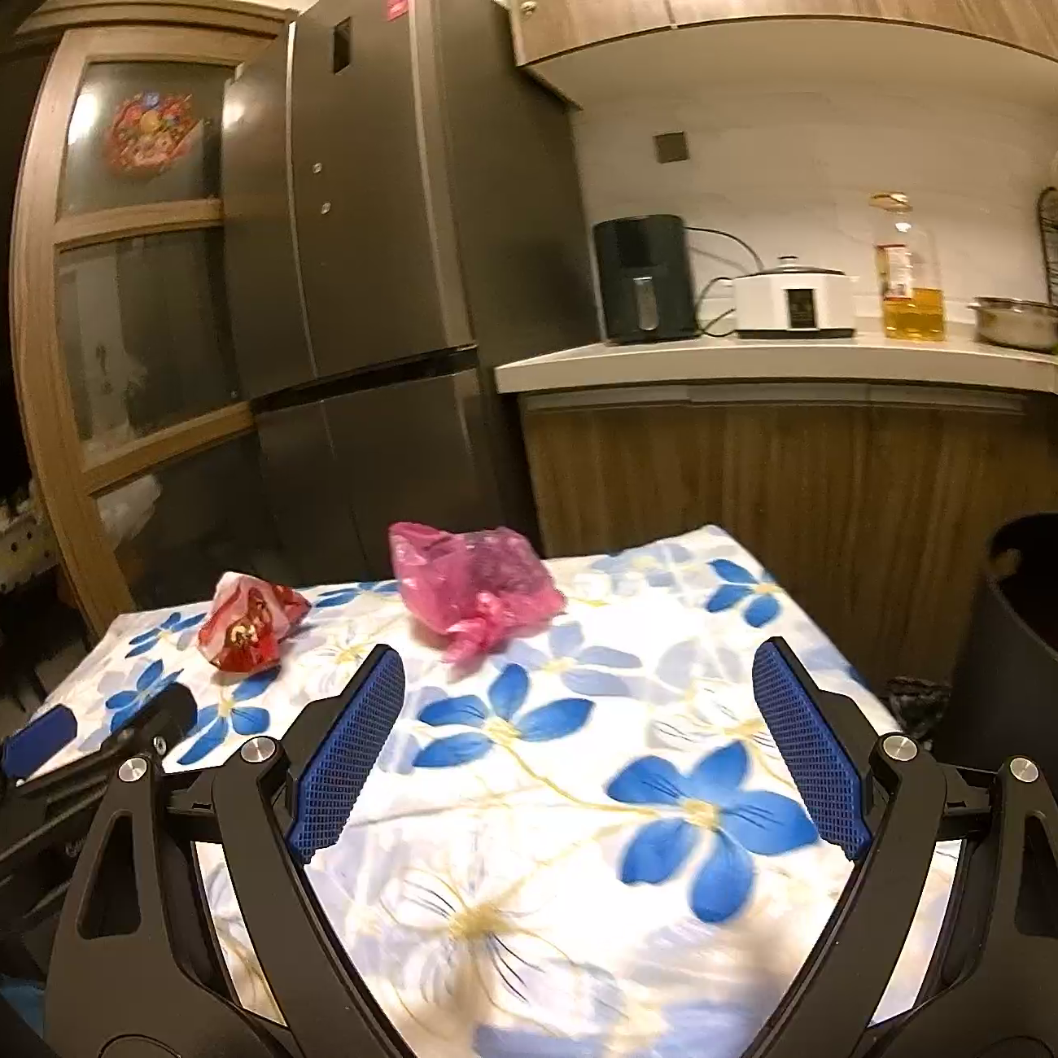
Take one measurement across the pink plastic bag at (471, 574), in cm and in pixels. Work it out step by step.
Physical span ~ 10.1 cm
Edge pixels: (408, 611), (529, 542)
Apparent span = sqrt((529 - 408)**2 + (611 - 542)**2) = 139 px
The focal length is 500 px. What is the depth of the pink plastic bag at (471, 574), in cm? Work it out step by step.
Depth = focal length * physical span / apparent span = 500 * 10.1 / 139 = 36.3 cm
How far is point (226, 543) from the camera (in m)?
1.116
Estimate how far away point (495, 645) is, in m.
0.339
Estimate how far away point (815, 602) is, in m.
0.823
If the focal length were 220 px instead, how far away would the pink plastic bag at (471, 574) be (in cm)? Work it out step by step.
Depth = focal length * physical span / apparent span = 220 * 10.1 / 139 = 16.0 cm
